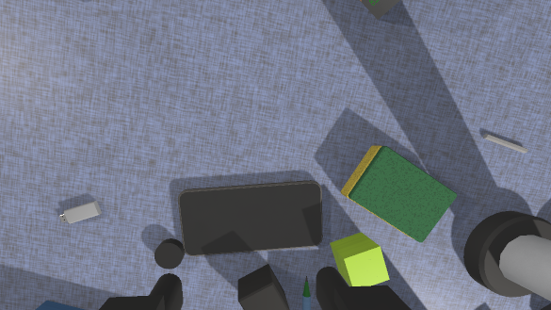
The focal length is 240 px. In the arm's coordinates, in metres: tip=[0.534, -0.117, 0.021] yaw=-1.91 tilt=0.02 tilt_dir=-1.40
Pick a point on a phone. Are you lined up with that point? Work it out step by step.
Phone: pixel (251, 218)
Where the gripper would land: (244, 219)
Gap right in the picture ≈ 0.006 m
Gap up in the picture ≈ 0.001 m
Picture right, in the arm's axes = (cos(yaw), sin(yaw)) = (cos(-1.91), sin(-1.91)) = (-0.333, -0.943)
Picture up, in the arm's axes = (-sin(yaw), cos(yaw)) = (0.943, -0.333)
Move = gap right · picture right + gap up · picture up = 0.006 · (-0.333, -0.943) + 0.001 · (0.943, -0.333) = (-0.001, -0.006) m
Goal = tip + move = (0.534, -0.117) + (-0.001, -0.006) = (0.533, -0.123) m
Length of the move = √((-0.001)² + (-0.006)²) = 0.006 m
Lined up (within 0.02 m)? 0.006 < 0.02, so yes
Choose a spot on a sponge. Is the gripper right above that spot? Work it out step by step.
Sponge: pixel (398, 192)
Where the gripper would land: (244, 219)
Gap right in the picture ≈ 0.145 m
Gap up in the picture ≈ 0.025 m
Picture right, in the arm's axes = (cos(yaw), sin(yaw)) = (cos(-1.91), sin(-1.91)) = (-0.333, -0.943)
Picture up, in the arm's axes = (-sin(yaw), cos(yaw)) = (0.943, -0.333)
Move = gap right · picture right + gap up · picture up = 0.145 · (-0.333, -0.943) + 0.025 · (0.943, -0.333) = (-0.025, -0.145) m
Goal = tip + move = (0.534, -0.117) + (-0.025, -0.145) = (0.509, -0.262) m
Length of the move = √((-0.025)² + (-0.145)²) = 0.147 m
Lined up (within 0.02 m)? 0.147 ≥ 0.02, so no
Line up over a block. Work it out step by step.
Block: pixel (360, 260)
Where the gripper would land: (244, 219)
Gap right in the picture ≈ 0.105 m
Gap up in the picture ≈ -0.035 m
Picture right, in the arm's axes = (cos(yaw), sin(yaw)) = (cos(-1.91), sin(-1.91)) = (-0.333, -0.943)
Picture up, in the arm's axes = (-sin(yaw), cos(yaw)) = (0.943, -0.333)
Move = gap right · picture right + gap up · picture up = 0.105 · (-0.333, -0.943) + (-0.035) · (0.943, -0.333) = (-0.068, -0.087) m
Goal = tip + move = (0.534, -0.117) + (-0.068, -0.087) = (0.466, -0.204) m
Length of the move = √((-0.068)² + (-0.087)²) = 0.110 m
Lined up to begin with (within 0.02 m)? 0.110 ≥ 0.02, so no
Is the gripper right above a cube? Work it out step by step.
Cube: pixel (262, 293)
Where the gripper would land: (244, 219)
Gap right in the picture ≈ 0.013 m
Gap up in the picture ≈ -0.062 m
Picture right, in the arm's axes = (cos(yaw), sin(yaw)) = (cos(-1.91), sin(-1.91)) = (-0.333, -0.943)
Picture up, in the arm's axes = (-sin(yaw), cos(yaw)) = (0.943, -0.333)
Move = gap right · picture right + gap up · picture up = 0.013 · (-0.333, -0.943) + (-0.062) · (0.943, -0.333) = (-0.063, 0.008) m
Goal = tip + move = (0.534, -0.117) + (-0.063, 0.008) = (0.471, -0.109) m
Length of the move = √((-0.063)² + 0.008²) = 0.064 m
Lined up (within 0.02 m)? 0.064 ≥ 0.02, so no
